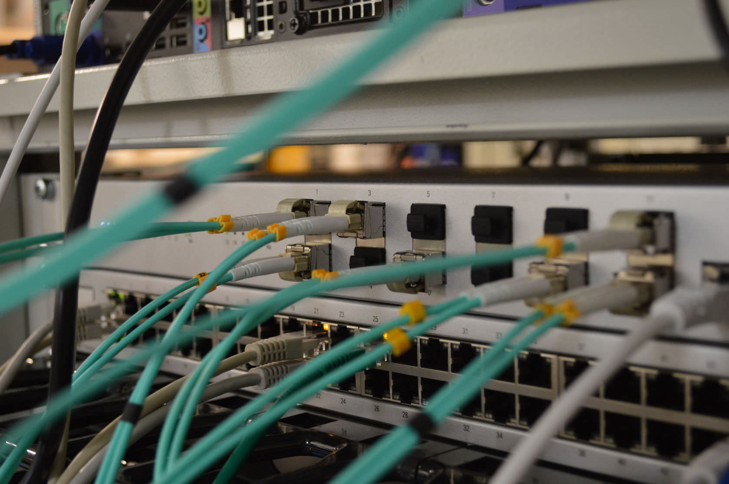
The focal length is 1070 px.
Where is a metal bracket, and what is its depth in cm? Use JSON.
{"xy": [360, 218], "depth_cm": 37.0}
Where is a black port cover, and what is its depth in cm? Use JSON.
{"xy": [566, 220], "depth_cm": 31.9}
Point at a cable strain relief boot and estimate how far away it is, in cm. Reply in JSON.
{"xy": [274, 372], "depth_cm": 36.4}
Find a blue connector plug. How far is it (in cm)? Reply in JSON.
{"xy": [53, 50], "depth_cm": 46.6}
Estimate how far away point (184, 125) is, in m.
0.401
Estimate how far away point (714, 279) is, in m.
0.296
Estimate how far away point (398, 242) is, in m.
0.366
